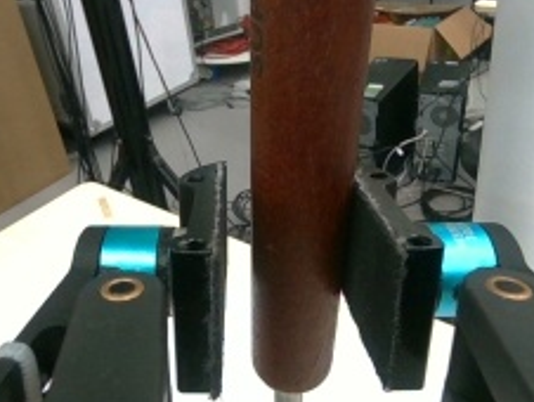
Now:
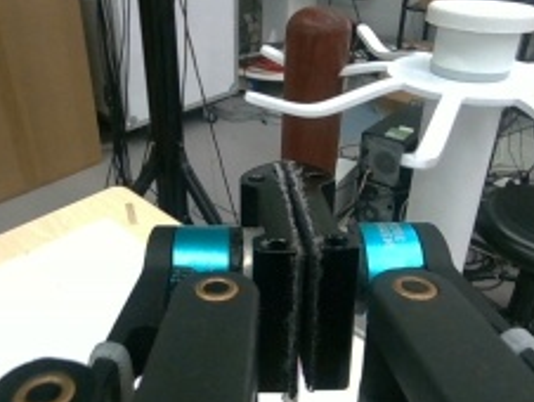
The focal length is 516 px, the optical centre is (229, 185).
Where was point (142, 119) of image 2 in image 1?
[106, 121]
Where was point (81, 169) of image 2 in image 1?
[51, 182]
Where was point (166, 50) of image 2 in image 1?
[117, 40]
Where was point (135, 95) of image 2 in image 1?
[94, 98]
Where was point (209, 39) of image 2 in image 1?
[160, 29]
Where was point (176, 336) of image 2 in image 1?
on the gripper
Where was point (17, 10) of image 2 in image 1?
out of view
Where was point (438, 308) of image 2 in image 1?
on the gripper
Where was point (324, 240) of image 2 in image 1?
on the gripper
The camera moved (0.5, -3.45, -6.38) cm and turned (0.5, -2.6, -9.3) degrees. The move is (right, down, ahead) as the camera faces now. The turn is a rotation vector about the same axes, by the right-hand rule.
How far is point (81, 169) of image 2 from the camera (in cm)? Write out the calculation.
Same point in image 1: (51, 182)
Lens distortion: small
With the camera's turn undone = (51, 182) rotated by (-0.5, 2.6, 9.3) degrees = (79, 160)
Shift in y = 160 - 169 = -9 px, too small to triangulate
Depth ~ 231.3 cm
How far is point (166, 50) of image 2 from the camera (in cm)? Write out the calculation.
Same point in image 1: (117, 40)
Lens distortion: small
With the camera's turn undone = (117, 40) rotated by (-0.5, 2.6, 9.3) degrees = (166, 32)
Shift in y = 32 - 50 = -18 px
Pixels from centre = 32 - 185 = -153 px
Depth = (focal length * move down - pixels from centre * move ahead) / shift = (516 * (-3.45) - (-153) * (-6.38)) / (-18) = (-1780.2 - 976.14) / (-18) = -2756.34 / (-18) = 153.1 cm
